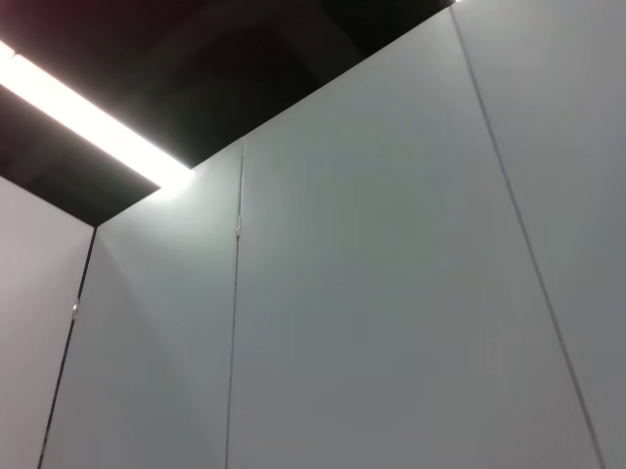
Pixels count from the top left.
In the real scene, the spot at (290, 85) and the spot at (339, 404) are separated by 2191 mm, point to point.
In camera coordinates, the spot at (290, 85) has a depth of 2625 mm.
The spot at (606, 284) is at a depth of 488 mm.
The range from the camera to the spot at (4, 219) is 1023 mm.
